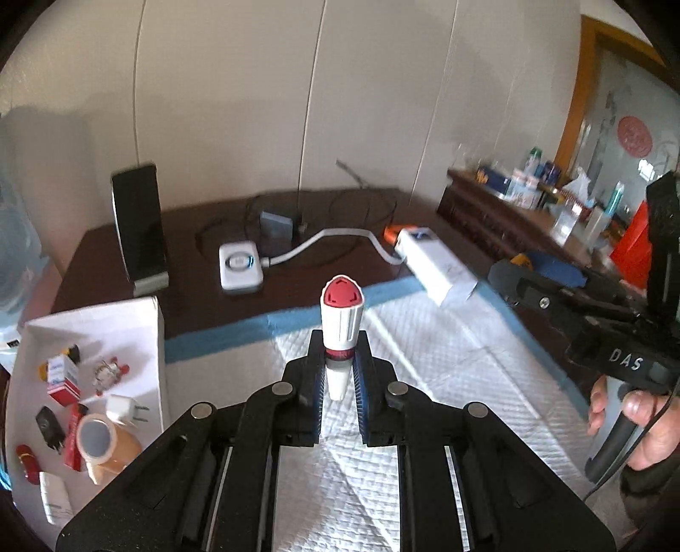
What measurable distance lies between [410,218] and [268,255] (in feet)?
1.123

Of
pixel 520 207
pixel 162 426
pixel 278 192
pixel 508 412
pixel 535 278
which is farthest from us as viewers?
pixel 520 207

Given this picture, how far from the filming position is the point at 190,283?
32.8 cm

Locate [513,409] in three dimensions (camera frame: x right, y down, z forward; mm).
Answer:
(218, 163, 239)

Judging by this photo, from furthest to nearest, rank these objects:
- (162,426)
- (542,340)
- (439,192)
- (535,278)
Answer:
(439,192), (542,340), (162,426), (535,278)

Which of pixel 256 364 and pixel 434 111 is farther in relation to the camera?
pixel 434 111

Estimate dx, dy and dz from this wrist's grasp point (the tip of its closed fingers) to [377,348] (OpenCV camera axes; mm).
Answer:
(47, 48, 166)

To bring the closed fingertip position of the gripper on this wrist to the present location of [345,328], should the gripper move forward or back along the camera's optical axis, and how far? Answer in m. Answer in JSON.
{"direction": "back", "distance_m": 0.044}

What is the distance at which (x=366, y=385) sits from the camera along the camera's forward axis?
0.251 ft

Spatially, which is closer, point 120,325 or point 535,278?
point 535,278

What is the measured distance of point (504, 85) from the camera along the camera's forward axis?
0.615m

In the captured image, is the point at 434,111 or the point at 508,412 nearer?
the point at 508,412

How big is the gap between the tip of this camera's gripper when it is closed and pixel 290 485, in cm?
15.2

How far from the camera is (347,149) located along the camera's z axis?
2.014 feet

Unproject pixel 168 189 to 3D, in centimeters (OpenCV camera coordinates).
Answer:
(-38.0, -20.1, 48.1)

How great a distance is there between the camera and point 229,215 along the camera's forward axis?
480 mm

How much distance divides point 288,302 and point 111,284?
0.954ft

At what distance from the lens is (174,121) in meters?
0.394

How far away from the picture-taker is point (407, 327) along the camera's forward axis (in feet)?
1.073

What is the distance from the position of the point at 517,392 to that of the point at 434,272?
8.40 inches

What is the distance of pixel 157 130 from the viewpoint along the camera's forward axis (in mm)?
386

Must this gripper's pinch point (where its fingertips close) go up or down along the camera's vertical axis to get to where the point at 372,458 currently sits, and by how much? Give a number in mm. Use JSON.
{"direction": "down", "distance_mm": 130}

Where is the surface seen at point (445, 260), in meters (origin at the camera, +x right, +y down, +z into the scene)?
(0.170, -0.028, 0.387)

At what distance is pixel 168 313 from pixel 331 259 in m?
0.255

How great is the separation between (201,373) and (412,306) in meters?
0.282

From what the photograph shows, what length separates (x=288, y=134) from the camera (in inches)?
20.89

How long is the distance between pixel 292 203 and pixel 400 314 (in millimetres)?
349
